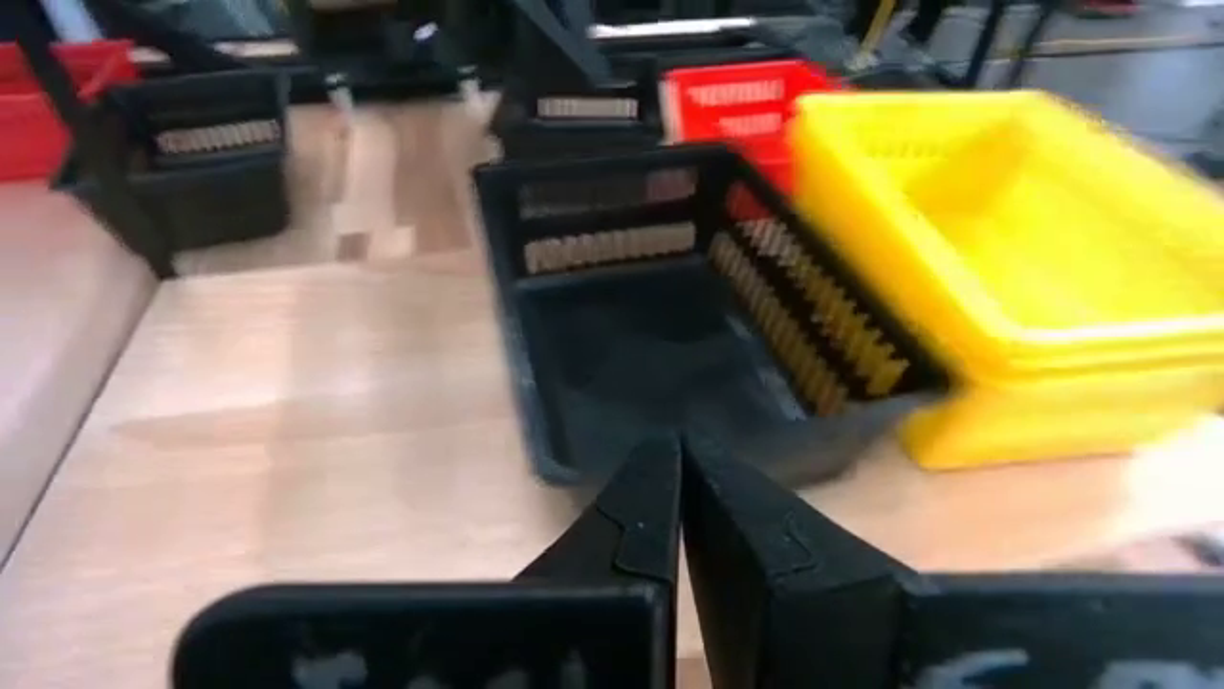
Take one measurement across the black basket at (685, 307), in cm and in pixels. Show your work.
Physical size ≈ 11.5 cm
Opposite edges: (680, 145), (738, 417)
Size in pixels = sqrt((738 - 680)^2 + (417 - 145)^2) = 278 px
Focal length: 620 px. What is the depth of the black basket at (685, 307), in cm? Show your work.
Distance = focal length * physical size / size in pixels = 620 * 11.5 / 278 = 25.6 cm
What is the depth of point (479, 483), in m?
0.204
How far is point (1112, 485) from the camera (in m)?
0.207
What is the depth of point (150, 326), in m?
0.247
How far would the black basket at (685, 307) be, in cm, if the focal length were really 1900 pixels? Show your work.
Distance = focal length * physical size / size in pixels = 1900 * 11.5 / 278 = 78.6 cm
